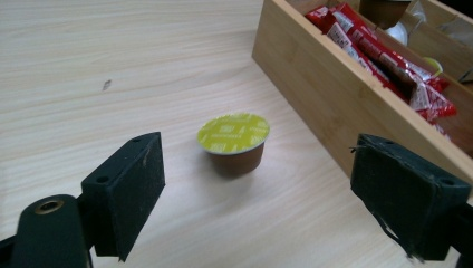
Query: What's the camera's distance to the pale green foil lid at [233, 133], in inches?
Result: 6.9 in
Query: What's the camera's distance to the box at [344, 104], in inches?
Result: 7.5 in
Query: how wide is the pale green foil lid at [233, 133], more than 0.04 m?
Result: Yes
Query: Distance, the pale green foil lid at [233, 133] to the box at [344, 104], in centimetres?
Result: 9.1 cm
